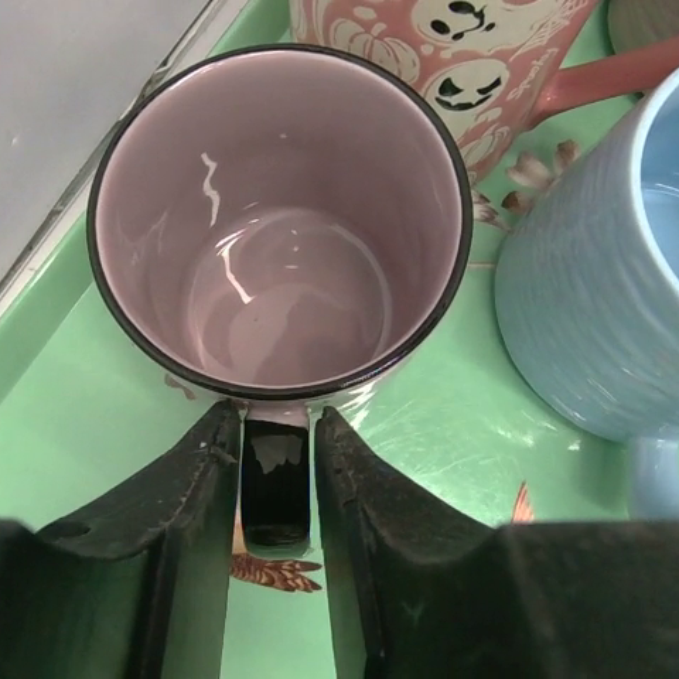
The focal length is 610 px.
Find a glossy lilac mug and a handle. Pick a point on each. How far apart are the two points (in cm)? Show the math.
Glossy lilac mug: pixel (280, 204), depth ≈ 18.4 cm
Handle: pixel (631, 71), depth ≈ 18.7 cm
Difference across the image ≈ 11.6 cm
Depth difference = 18.7 − 18.4 = 0.3 cm
Total distance = √(difference across the image² + depth difference²) = √(11.6² + 0.3²) = 11.6 cm
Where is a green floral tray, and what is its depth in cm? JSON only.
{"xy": [60, 410], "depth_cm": 21.8}
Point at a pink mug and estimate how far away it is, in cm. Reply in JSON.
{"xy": [477, 50], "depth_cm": 14.8}
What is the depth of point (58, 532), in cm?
7.3
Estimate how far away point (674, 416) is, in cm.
16.6
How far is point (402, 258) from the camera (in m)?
0.166
